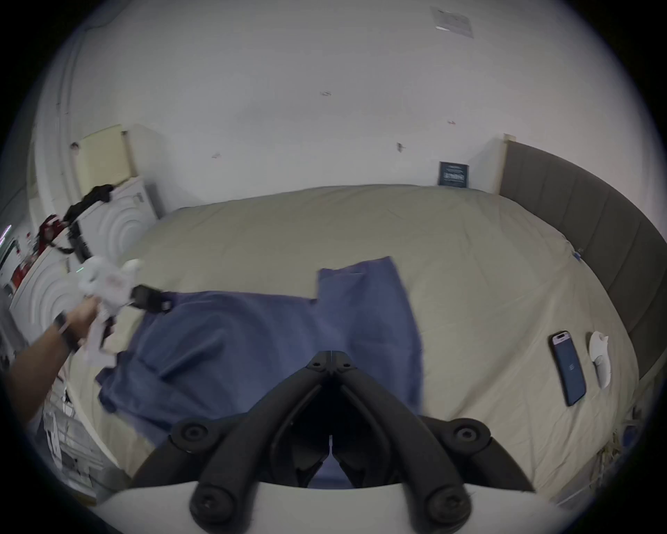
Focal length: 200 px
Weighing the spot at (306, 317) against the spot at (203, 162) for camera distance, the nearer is the spot at (306, 317).
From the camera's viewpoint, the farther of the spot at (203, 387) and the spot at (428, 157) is the spot at (428, 157).
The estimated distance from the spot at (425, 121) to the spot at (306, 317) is 1.003 meters.
